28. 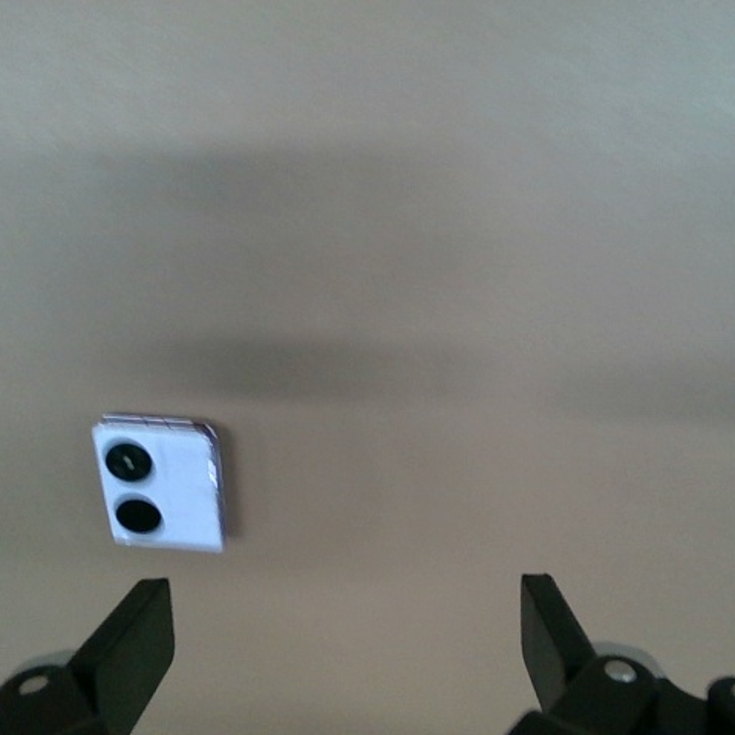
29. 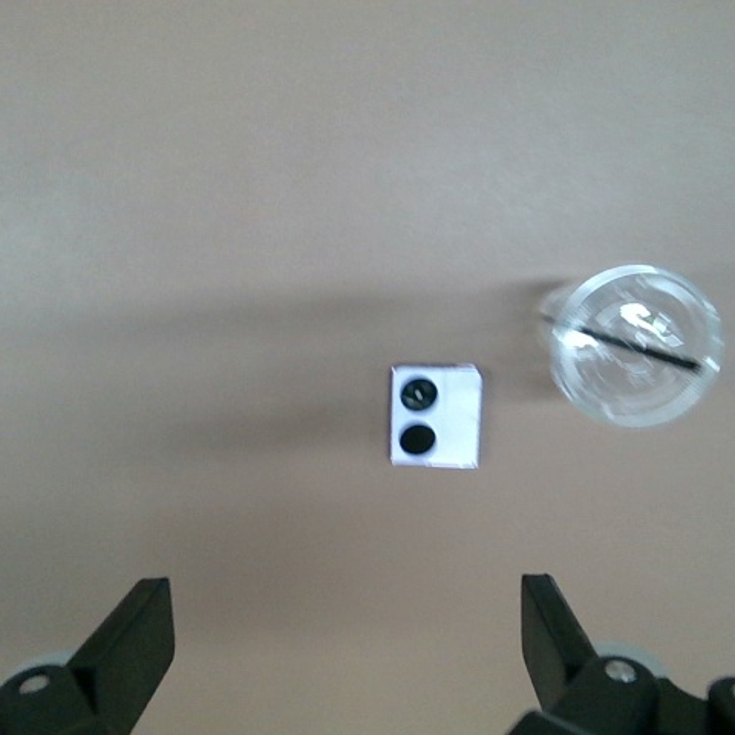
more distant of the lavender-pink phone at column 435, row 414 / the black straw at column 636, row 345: the lavender-pink phone
